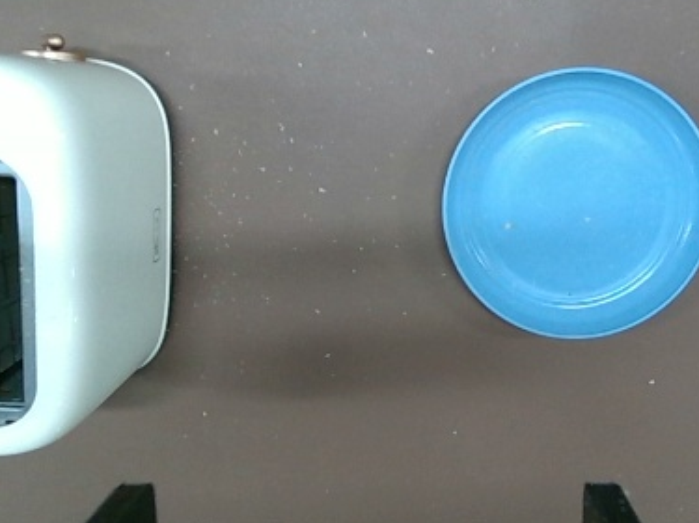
farther target (the surface at (146,239), the surface at (4,451))	surface at (146,239)
point-to-point distance the surface at (591,362)–the surface at (603,373) (m)	0.013
the surface at (4,451)–the surface at (422,15) distance (m)	0.380
the surface at (591,362) depth value (m)	0.555
relative depth the surface at (328,220) wrt the surface at (599,522) (m)	0.411
